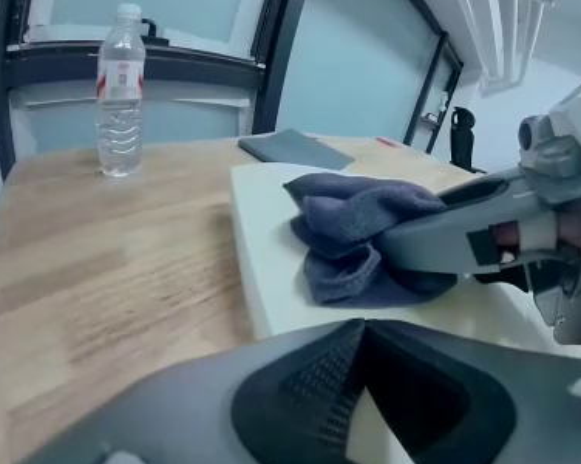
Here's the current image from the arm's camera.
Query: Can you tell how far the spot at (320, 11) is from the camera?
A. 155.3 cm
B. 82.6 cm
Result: B
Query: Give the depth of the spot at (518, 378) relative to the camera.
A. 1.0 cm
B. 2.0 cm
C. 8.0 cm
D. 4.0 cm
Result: D
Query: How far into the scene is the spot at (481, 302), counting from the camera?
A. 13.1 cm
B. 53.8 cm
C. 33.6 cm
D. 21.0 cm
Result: A
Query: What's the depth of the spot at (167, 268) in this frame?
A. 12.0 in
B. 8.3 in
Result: B
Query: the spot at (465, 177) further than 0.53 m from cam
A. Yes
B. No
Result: A
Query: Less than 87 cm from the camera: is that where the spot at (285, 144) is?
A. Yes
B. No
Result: A
